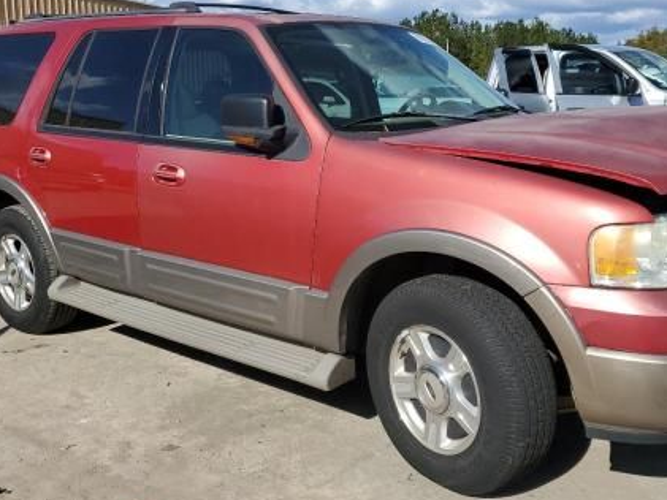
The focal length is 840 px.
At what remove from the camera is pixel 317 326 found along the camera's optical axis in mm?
3578

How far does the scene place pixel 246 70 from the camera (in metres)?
3.92

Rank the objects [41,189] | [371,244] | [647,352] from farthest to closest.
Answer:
[41,189]
[371,244]
[647,352]

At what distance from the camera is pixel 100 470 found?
3.51 m

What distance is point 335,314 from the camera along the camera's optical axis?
348cm

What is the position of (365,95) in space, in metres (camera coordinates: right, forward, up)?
(0.15, 3.88, 0.72)

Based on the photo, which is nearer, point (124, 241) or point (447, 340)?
point (447, 340)

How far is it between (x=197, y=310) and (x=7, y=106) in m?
2.10

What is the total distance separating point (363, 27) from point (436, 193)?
1617mm

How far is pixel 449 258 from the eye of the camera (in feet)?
10.7

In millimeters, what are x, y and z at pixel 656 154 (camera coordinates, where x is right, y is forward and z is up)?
(1127, 2883, 334)

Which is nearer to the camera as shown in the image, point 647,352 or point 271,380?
point 647,352

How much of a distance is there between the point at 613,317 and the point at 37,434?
103 inches

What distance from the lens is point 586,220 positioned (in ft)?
8.99

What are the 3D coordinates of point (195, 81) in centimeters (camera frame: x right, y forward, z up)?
(-69, 417, 85)

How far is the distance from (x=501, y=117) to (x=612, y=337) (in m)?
1.50

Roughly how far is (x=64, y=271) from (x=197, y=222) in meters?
1.37

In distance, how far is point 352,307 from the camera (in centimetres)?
348

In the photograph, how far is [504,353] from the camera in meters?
2.92

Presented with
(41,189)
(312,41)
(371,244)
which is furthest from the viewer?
(41,189)

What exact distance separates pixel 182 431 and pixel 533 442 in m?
1.66

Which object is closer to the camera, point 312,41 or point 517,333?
point 517,333

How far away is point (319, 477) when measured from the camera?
3.42 metres
